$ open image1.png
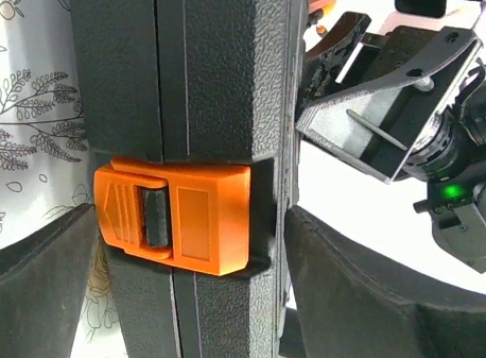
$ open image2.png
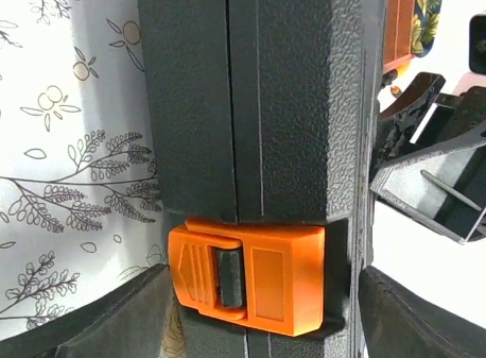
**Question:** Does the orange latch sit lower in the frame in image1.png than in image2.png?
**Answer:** No

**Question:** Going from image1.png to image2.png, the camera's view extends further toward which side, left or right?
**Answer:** Left

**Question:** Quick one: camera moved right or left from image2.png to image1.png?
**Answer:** Right

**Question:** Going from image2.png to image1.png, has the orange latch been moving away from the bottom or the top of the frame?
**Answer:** The bottom

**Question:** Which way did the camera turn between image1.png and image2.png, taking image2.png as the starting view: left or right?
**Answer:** Right

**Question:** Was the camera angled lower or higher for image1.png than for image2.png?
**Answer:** Lower

